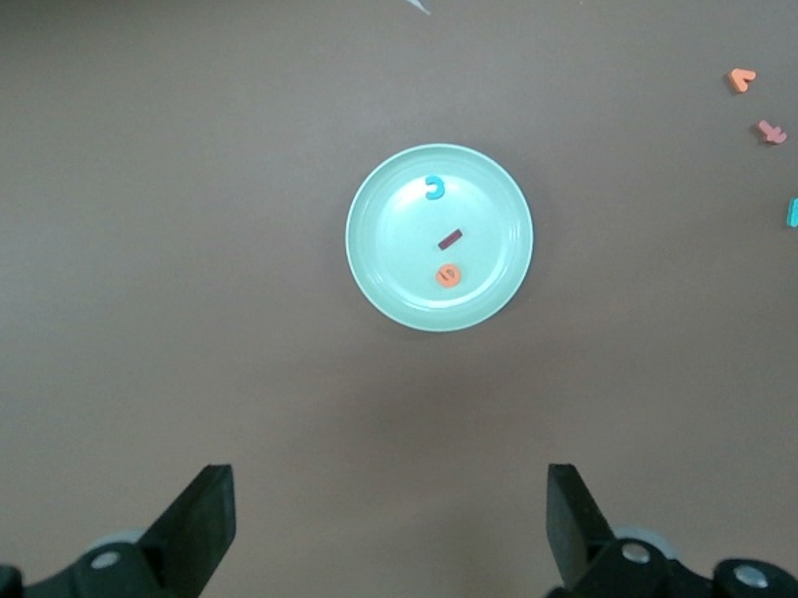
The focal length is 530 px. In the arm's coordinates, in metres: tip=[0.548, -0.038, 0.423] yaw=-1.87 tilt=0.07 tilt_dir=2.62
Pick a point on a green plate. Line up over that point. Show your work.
Green plate: pixel (394, 242)
Where the gripper would land: (422, 271)
Error right in the picture ≈ -0.030 m
Error up in the picture ≈ 0.033 m
Picture right, in the arm's axes = (cos(yaw), sin(yaw)) = (cos(-1.87), sin(-1.87)) = (-0.295, -0.956)
Picture up, in the arm's axes = (-sin(yaw), cos(yaw)) = (0.956, -0.295)
Move = error right · picture right + error up · picture up = -0.030 · (-0.295, -0.956) + 0.033 · (0.956, -0.295) = (0.040, 0.019) m
Target = tip + move = (0.548, -0.038) + (0.040, 0.019) = (0.588, -0.019) m
Length of the move = √(0.040² + 0.019²) = 0.044 m
Lined up to begin with (within 0.02 m)? 0.044 ≥ 0.02, so no
